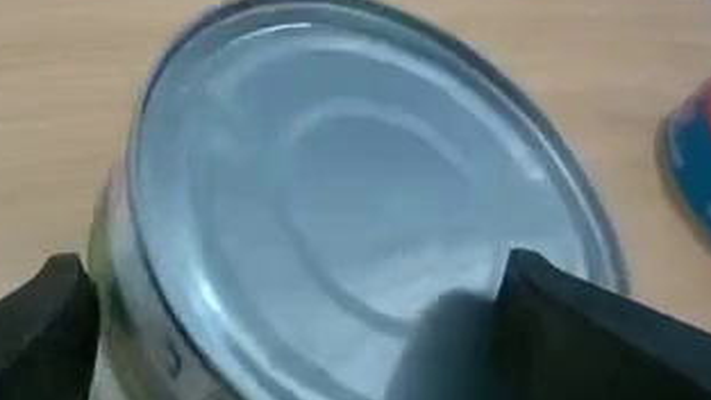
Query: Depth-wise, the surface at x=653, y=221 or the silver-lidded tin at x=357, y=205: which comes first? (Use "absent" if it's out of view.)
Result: silver-lidded tin at x=357, y=205
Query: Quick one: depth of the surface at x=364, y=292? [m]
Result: 0.108
